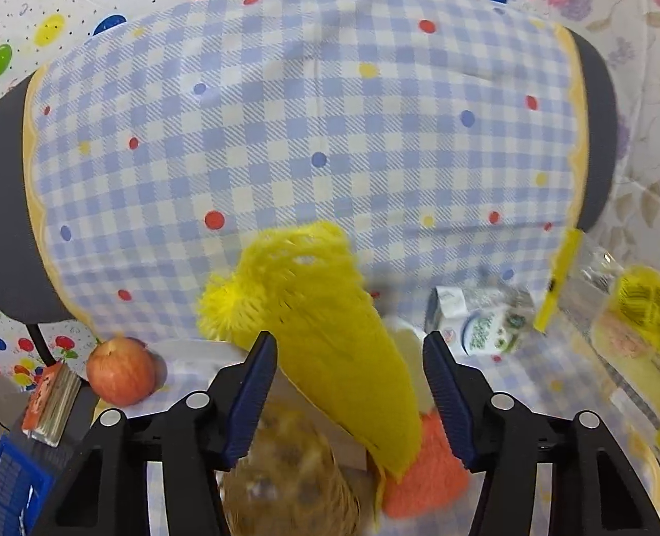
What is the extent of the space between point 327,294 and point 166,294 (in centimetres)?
20.0

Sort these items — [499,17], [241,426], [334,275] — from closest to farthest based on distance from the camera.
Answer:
[241,426] → [334,275] → [499,17]

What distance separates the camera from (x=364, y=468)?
0.681 ft

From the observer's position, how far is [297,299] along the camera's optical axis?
12.2 cm

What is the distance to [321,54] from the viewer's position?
196 mm

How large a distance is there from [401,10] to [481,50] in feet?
0.265

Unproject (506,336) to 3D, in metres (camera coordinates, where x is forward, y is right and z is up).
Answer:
(0.286, 0.183, -0.073)

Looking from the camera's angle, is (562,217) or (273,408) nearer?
(273,408)

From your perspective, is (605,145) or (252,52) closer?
(252,52)

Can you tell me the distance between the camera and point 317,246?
11.8 centimetres

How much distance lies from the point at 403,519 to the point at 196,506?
20.6 cm

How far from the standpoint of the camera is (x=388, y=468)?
0.561 ft

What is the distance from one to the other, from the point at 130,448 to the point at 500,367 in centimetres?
32.5

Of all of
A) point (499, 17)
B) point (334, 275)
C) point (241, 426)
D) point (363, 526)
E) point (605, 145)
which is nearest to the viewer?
point (241, 426)

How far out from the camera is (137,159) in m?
0.197

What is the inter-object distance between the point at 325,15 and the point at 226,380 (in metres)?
0.250

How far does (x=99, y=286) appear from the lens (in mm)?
244

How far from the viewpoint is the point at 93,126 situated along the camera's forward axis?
7.22 inches

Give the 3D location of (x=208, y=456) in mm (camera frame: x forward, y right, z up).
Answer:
(63, -30, -46)

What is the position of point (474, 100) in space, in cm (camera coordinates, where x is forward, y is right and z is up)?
(22.4, 12.3, 14.5)

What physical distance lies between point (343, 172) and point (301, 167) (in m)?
0.033

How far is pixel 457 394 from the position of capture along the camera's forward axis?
0.265ft
